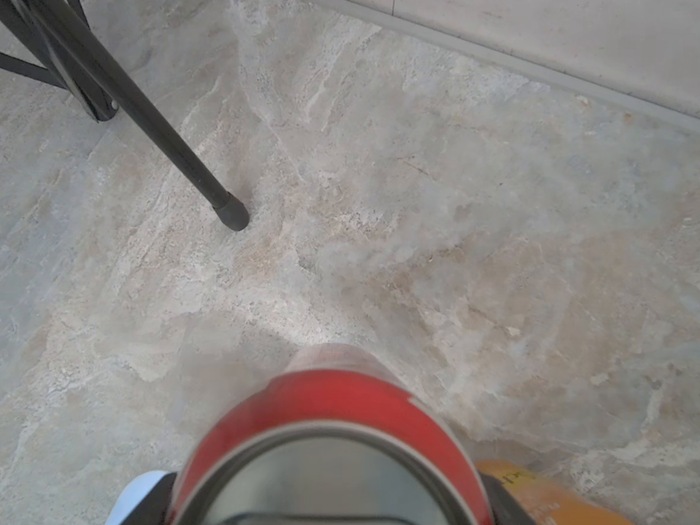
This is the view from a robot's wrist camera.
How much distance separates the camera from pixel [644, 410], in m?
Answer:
0.249 metres
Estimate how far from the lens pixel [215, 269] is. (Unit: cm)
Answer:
28.2 centimetres
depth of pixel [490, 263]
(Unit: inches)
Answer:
10.9 inches
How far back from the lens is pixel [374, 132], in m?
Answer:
0.306 metres
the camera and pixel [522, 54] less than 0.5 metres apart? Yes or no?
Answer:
Yes
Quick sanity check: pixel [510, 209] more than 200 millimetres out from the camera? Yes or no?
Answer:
Yes
